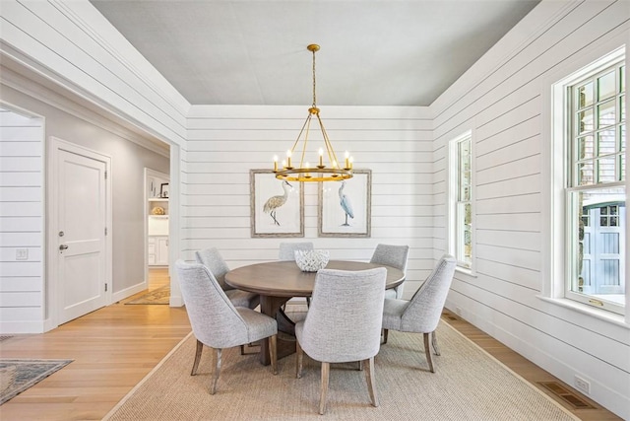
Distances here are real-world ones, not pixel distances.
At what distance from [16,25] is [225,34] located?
1406 mm

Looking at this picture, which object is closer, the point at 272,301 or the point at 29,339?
the point at 272,301

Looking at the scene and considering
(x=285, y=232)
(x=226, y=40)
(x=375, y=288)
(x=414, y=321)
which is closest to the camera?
(x=375, y=288)

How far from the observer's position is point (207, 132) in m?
4.63

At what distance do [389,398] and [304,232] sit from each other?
272 cm

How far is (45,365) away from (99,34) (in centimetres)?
269

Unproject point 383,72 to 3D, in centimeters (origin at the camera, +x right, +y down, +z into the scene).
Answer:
(74, -149, 356)

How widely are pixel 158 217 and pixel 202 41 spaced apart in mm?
5695

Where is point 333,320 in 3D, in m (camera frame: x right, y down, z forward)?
(0.11, 0.65, 1.94)

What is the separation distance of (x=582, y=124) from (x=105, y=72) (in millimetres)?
3716

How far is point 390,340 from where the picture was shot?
3.20m

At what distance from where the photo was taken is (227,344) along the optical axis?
2.24 m

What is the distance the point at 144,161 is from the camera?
18.4 ft

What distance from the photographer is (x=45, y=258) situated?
354cm

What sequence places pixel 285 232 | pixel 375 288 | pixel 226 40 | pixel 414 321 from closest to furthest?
pixel 375 288 → pixel 414 321 → pixel 226 40 → pixel 285 232

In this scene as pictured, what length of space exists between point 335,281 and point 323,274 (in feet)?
0.25

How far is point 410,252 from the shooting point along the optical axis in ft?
15.5

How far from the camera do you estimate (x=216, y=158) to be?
182 inches

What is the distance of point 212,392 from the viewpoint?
2234 millimetres

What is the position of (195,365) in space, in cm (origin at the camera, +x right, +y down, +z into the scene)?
(-91, 117, 249)

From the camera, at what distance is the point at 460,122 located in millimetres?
3904

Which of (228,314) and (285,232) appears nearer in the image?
(228,314)

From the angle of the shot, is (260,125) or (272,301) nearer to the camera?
(272,301)
